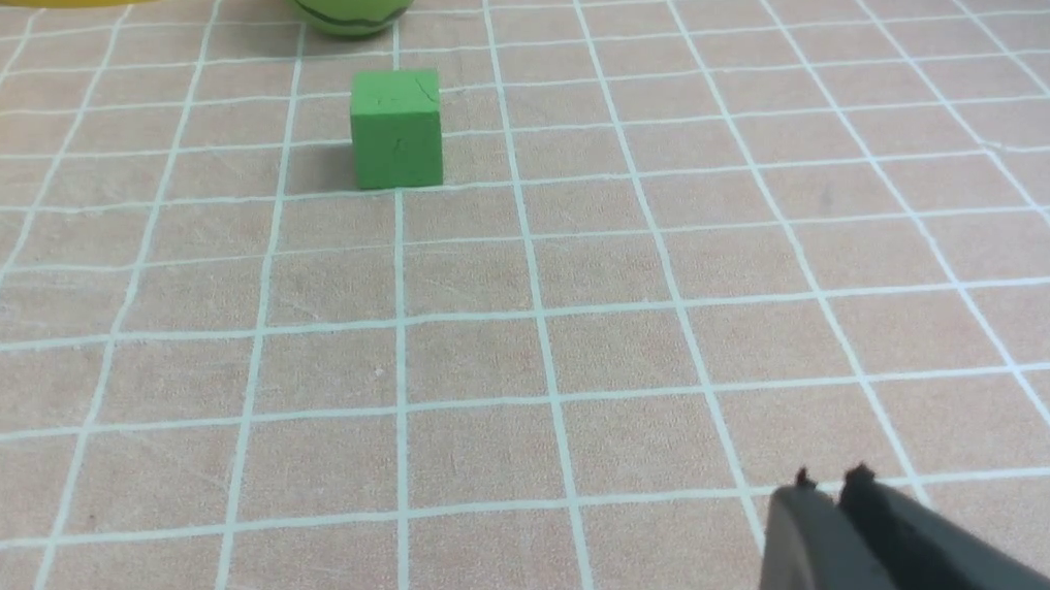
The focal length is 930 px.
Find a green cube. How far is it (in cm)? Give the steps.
Location: (396, 128)
Endpoints: (393, 72), (399, 187)
Size in the image = √((399 − 393)² + (187 − 72)²) = 115 px
True size ≈ 4.6 cm
Distance from the camera = focal length × true size ÷ size in the image = 930 × 4.6 ÷ 115 = 37.2 cm
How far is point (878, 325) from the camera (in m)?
0.318
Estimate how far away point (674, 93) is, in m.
0.438
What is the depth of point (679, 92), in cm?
43.8
